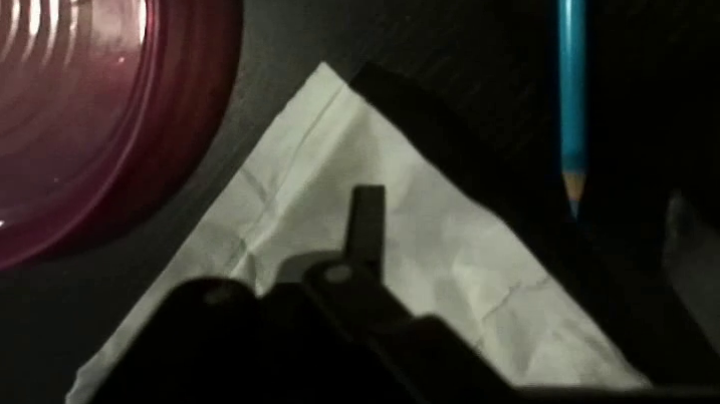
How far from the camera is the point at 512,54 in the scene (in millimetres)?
212

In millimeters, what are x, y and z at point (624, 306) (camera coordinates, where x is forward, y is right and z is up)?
(222, 80, -31)

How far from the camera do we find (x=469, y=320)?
229 mm

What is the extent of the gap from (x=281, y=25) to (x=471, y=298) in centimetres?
10.3

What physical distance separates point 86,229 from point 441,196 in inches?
4.55

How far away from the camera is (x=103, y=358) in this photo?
237mm

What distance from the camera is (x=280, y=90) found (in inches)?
9.20

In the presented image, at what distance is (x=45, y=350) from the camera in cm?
28.2

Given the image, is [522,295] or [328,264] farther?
[522,295]

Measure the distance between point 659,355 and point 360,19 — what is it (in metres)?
0.137

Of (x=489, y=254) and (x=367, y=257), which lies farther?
(x=489, y=254)

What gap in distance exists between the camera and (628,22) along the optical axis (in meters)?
0.202

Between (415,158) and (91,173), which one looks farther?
(91,173)

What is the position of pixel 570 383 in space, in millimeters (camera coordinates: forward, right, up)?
(216, 61, -53)

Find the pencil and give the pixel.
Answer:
(572, 41)

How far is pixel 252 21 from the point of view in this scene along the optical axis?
231mm

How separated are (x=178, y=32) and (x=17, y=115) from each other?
75 millimetres

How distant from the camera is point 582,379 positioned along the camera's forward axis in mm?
214
